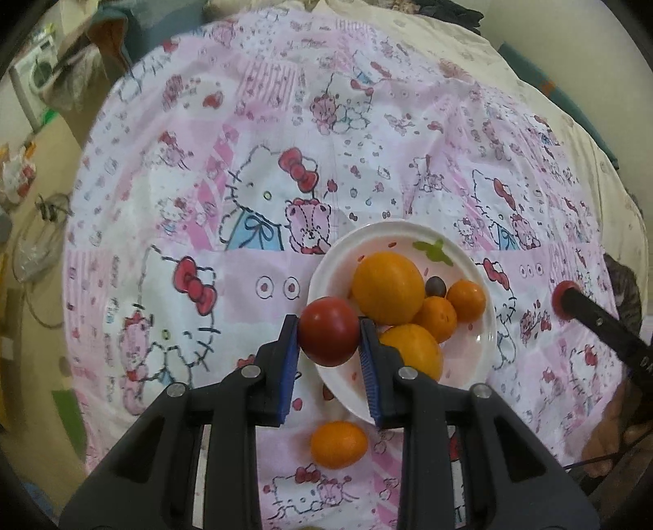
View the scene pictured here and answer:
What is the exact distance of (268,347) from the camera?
3.66 inches

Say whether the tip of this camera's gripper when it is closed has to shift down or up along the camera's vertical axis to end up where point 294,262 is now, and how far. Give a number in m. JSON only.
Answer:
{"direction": "up", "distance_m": 0.034}

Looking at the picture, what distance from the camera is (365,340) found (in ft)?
0.331

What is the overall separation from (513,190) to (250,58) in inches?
18.72

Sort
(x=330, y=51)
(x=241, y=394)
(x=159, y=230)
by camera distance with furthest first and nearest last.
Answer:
(x=330, y=51) → (x=159, y=230) → (x=241, y=394)

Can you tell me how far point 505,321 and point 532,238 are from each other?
0.510 feet

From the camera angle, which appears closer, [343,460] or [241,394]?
[241,394]

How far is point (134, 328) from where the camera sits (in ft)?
0.490

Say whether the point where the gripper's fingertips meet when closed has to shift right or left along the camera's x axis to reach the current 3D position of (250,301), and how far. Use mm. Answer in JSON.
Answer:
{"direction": "left", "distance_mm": 60}

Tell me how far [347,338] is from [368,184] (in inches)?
7.63

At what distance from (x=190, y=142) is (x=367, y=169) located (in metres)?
0.201

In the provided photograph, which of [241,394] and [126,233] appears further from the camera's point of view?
[126,233]

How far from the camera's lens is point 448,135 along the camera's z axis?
0.338m

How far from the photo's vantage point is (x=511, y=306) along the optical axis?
0.788ft

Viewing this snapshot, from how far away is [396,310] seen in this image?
18.5 cm

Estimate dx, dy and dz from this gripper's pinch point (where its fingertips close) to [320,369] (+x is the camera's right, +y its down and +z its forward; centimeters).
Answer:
(-0.6, 4.2, 3.7)

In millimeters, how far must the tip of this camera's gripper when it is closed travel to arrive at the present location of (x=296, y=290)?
77

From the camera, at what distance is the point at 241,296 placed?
7.41 inches

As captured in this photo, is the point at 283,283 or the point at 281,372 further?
the point at 283,283

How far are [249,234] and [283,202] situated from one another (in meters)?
0.047

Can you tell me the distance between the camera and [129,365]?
13.8 centimetres

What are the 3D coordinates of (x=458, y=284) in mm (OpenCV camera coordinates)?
(127, 22, 220)

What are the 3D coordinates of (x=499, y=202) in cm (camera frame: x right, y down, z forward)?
(26.0, -9.0, 31.0)

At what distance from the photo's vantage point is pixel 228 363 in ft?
0.544

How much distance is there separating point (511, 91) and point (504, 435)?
1.080 m

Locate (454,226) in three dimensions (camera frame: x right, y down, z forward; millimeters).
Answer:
(152, -43, 274)

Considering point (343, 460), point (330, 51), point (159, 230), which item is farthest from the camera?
point (330, 51)
